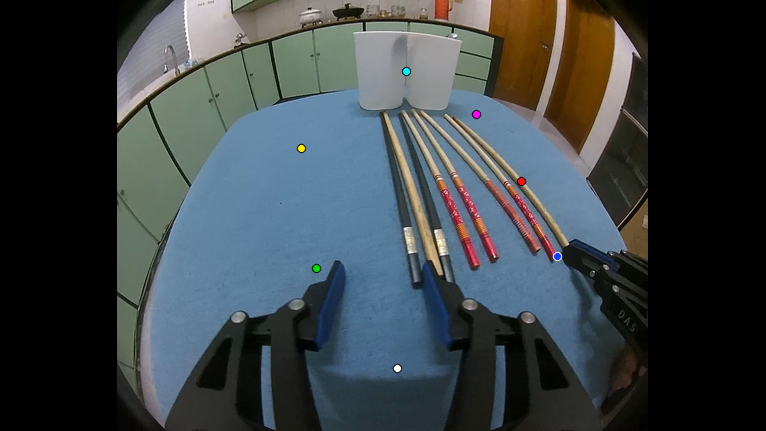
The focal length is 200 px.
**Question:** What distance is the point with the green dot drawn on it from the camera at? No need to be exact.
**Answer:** Roughly 0.12 meters from the viewpoint.

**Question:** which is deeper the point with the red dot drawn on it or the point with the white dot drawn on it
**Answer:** The point with the red dot drawn on it sits farther back.

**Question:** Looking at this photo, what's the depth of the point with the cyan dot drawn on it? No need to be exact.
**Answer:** Approximately 0.23 meters.

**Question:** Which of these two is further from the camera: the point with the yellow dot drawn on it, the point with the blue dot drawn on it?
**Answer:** Probably the point with the yellow dot drawn on it.

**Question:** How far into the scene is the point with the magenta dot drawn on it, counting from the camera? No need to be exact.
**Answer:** Depth: 0.28 meters.

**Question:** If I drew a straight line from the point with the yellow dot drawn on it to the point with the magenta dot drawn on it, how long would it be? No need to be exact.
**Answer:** Just about 0.27 meters.

